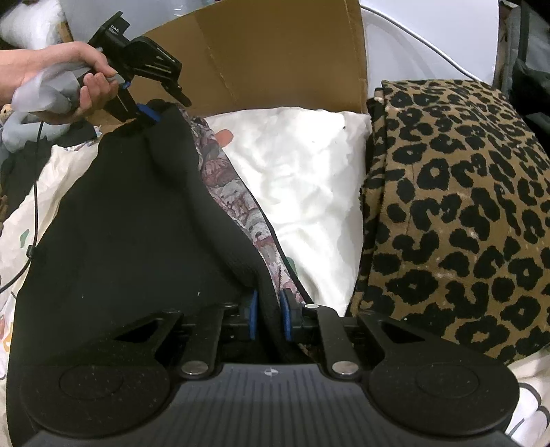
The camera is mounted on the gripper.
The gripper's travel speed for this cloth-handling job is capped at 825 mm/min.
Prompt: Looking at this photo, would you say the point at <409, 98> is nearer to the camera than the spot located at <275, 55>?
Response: yes

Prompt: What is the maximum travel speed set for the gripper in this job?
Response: The gripper's travel speed is capped at 825 mm/min.

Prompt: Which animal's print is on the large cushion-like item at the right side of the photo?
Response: Leopard

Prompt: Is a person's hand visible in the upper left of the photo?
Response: Yes, a hand is visible.

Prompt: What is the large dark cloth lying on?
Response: A white bed-like surface

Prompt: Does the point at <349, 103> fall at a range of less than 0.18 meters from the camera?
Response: no

